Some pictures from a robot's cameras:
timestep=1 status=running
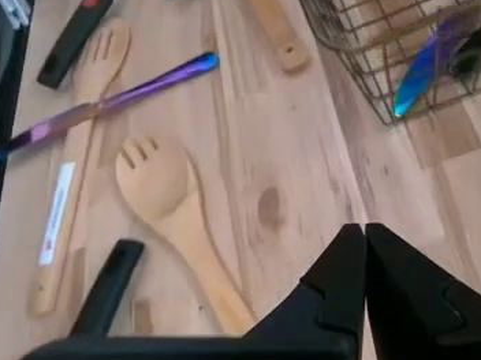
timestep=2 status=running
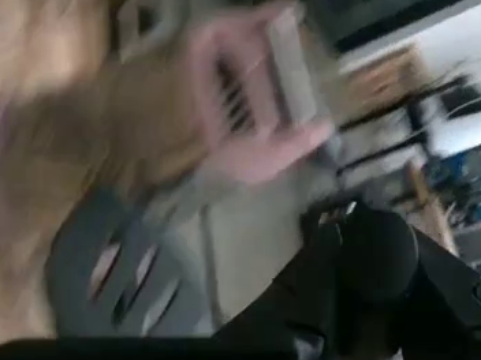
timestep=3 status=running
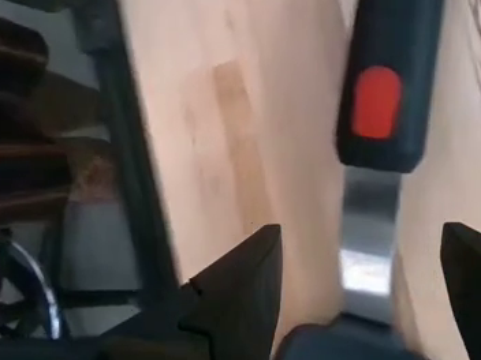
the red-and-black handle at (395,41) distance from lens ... 11 cm
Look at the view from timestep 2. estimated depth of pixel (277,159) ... 30 cm
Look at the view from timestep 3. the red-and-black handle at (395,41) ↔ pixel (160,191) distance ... 12 cm
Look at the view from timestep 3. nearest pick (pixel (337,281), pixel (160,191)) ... Pixel (337,281)
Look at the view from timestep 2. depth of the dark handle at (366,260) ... 8 cm
